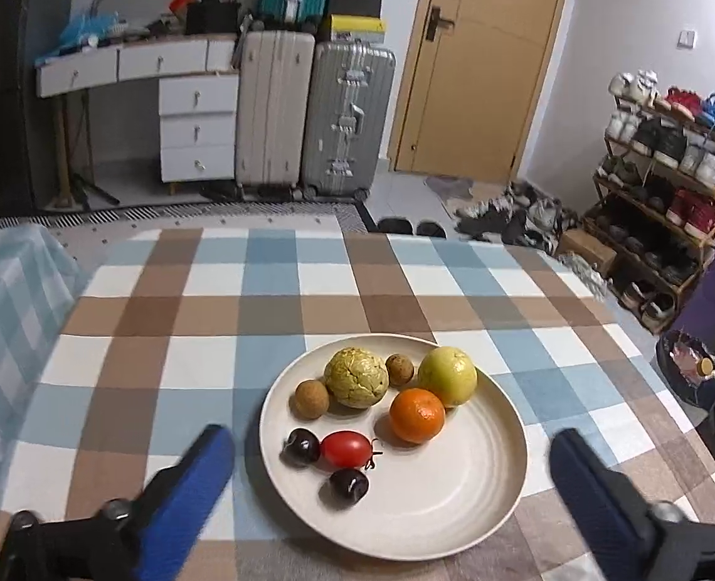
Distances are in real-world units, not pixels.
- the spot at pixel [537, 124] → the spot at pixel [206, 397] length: 3.63 m
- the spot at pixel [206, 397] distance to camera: 0.37 m
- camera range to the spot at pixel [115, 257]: 0.55 m
